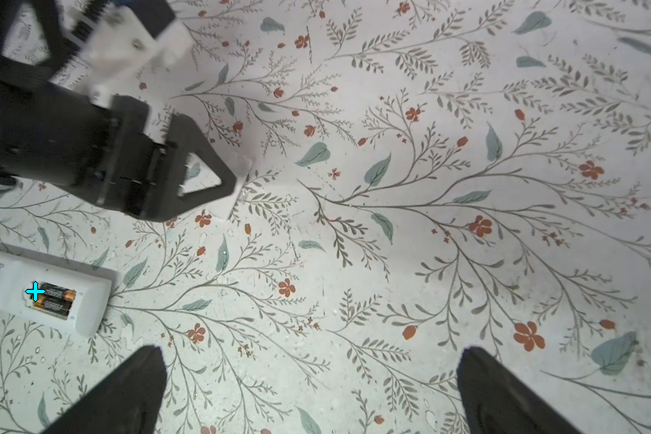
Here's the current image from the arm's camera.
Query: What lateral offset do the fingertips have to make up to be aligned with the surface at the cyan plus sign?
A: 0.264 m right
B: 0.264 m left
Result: B
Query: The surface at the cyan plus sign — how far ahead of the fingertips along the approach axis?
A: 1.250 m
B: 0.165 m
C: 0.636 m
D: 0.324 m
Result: B
